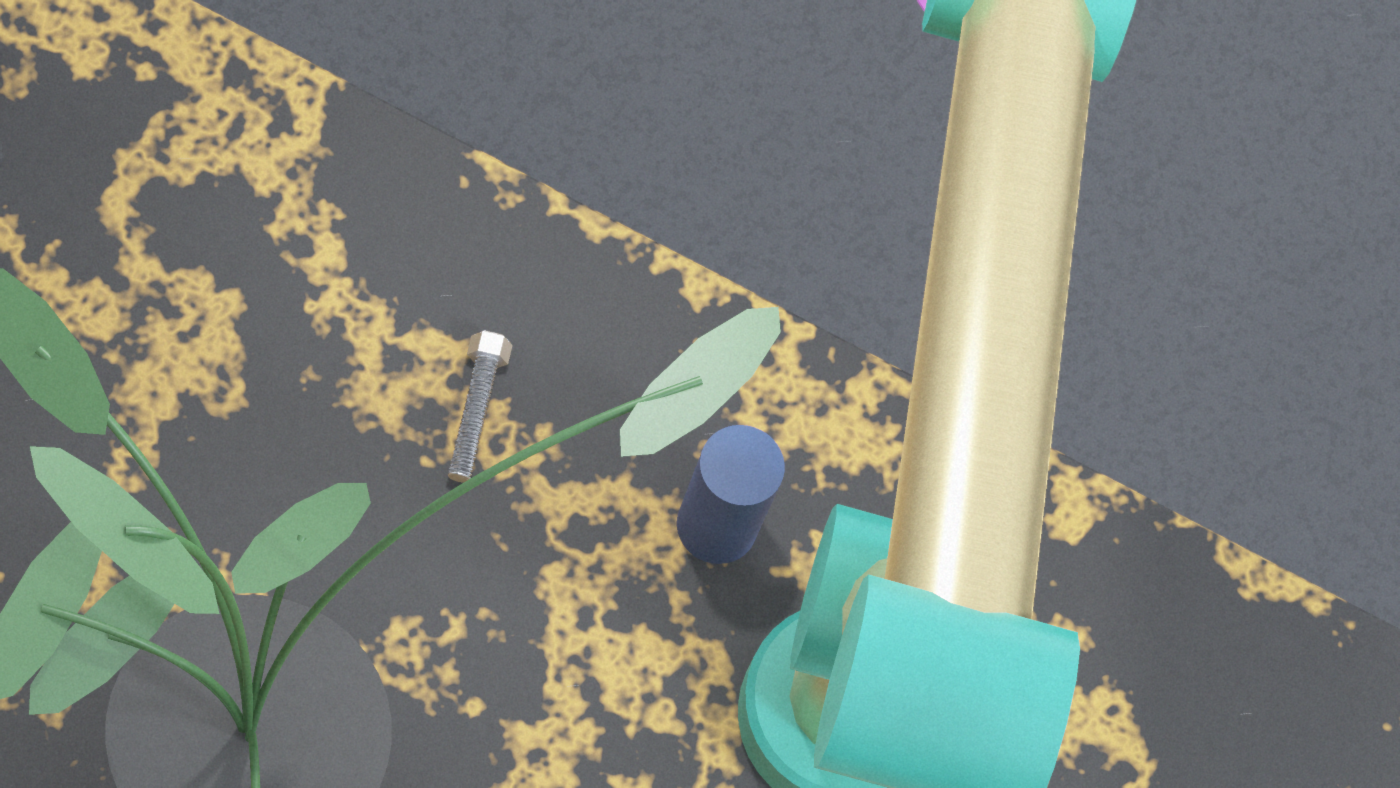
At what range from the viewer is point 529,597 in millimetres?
1867

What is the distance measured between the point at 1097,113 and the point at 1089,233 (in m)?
0.10

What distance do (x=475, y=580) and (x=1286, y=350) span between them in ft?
3.83

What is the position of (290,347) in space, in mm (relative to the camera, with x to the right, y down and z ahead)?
(-208, -24, 1898)

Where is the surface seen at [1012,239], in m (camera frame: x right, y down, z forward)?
(0.130, -0.065, 1.558)

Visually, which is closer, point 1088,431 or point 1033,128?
point 1033,128

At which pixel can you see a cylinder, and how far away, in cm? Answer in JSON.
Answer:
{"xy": [730, 494], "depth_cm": 180.5}

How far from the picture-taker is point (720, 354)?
1.50 m

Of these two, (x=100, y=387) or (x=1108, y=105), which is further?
(x=1108, y=105)

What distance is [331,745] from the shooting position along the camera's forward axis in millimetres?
1706

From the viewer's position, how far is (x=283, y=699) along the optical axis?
1710 millimetres

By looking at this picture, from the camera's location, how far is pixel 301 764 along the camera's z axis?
1.70 metres

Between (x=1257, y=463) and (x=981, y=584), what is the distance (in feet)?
4.67

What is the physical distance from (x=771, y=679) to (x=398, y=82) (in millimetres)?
1131

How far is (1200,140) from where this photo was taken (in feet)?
9.64

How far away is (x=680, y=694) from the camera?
6.100 ft

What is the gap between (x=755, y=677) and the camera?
183.1 cm

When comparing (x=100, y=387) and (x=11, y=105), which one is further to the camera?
(x=11, y=105)
